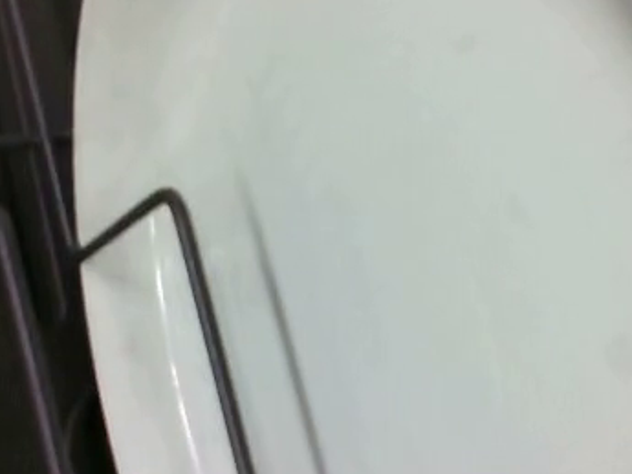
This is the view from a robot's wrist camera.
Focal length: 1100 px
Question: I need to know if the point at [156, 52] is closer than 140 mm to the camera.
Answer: No.

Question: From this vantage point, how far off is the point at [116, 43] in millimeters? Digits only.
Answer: 223

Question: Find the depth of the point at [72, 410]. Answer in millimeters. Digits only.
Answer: 272

